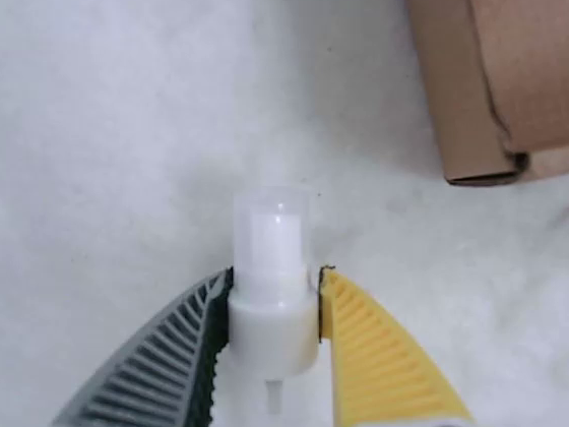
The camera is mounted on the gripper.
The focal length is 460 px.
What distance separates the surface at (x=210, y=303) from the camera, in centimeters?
11.3 cm
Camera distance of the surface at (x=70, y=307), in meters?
0.149 m
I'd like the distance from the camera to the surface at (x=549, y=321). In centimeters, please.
13.3 cm
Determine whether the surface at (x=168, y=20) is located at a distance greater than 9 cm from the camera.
Yes
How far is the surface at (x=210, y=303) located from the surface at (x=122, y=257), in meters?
0.048 m
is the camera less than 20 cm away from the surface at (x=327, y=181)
Yes
